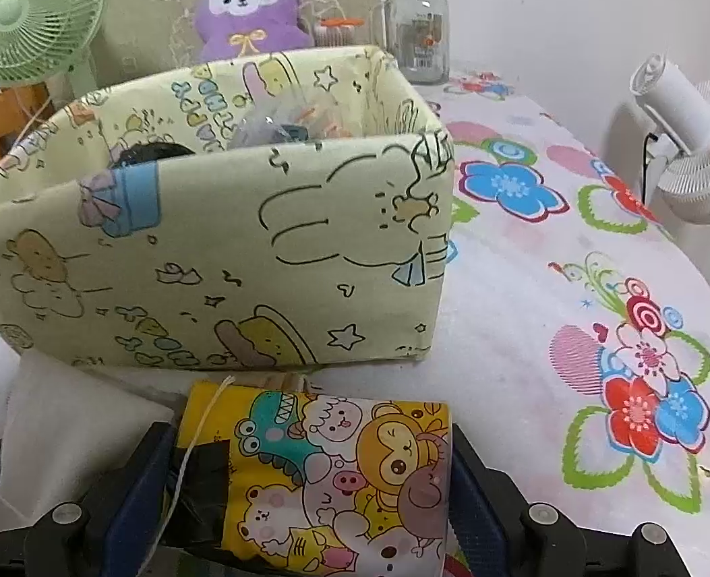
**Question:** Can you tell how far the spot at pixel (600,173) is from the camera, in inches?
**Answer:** 12.1 inches

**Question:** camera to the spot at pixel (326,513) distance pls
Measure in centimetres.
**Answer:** 8.7 centimetres

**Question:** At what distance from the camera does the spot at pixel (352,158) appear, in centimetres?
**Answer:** 10.5 centimetres

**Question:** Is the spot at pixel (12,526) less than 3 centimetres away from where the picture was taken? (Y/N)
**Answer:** N

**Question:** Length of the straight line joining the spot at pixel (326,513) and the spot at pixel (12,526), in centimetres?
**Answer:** 10.1 centimetres

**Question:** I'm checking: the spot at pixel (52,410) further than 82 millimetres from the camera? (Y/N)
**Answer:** Y

